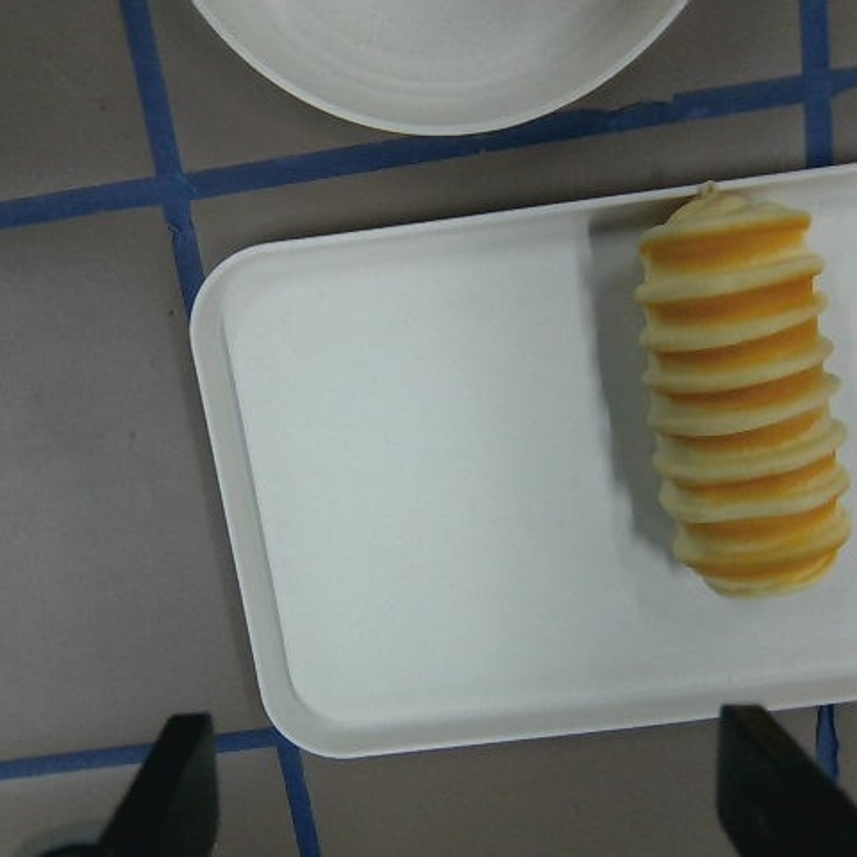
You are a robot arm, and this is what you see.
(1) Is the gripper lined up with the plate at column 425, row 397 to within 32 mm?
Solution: No.
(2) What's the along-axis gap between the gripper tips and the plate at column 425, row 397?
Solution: 178 mm.
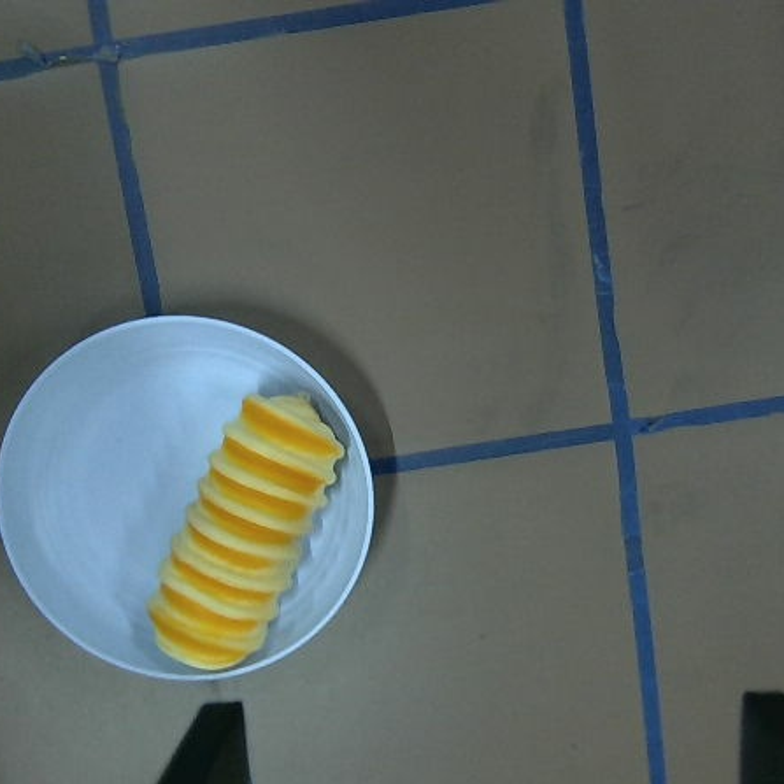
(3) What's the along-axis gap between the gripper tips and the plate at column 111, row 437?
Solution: 305 mm.
